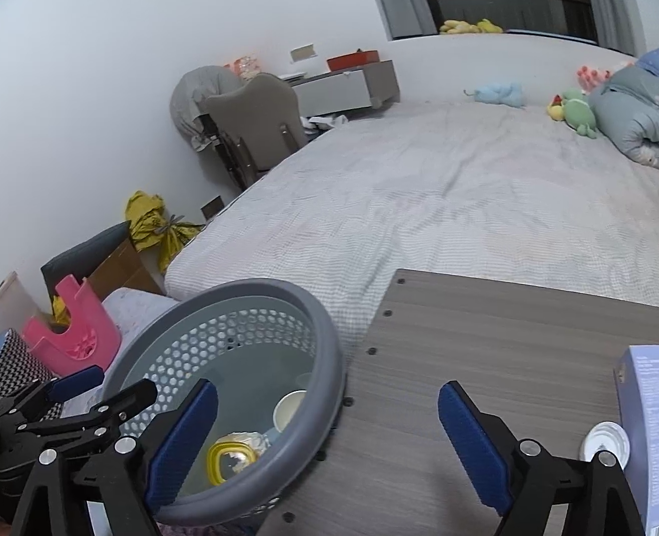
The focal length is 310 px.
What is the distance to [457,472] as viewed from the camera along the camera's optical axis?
0.146 m

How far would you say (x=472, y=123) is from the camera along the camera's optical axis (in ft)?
3.178

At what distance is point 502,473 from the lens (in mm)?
60

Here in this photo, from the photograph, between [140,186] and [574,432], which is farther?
[140,186]

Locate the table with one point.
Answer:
(503,326)

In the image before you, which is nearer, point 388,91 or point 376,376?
point 376,376

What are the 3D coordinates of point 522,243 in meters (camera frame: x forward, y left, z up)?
(0.426, -0.312, 0.047)

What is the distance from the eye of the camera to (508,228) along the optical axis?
46.4 centimetres

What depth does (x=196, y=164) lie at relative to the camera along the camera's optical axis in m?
1.588

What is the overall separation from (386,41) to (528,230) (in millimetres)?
1455

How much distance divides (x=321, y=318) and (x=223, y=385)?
0.228 metres

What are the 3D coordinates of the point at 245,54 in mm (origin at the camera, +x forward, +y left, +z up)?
(1656, 556, 1462)

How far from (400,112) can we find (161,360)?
1.388 m

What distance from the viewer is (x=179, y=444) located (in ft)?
0.246

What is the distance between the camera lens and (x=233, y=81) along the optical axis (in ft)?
4.468

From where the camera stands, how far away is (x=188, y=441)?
0.266 ft

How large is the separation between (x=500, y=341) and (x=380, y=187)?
0.535 m

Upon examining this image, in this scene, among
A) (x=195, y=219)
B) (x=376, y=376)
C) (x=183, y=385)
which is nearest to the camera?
(x=376, y=376)
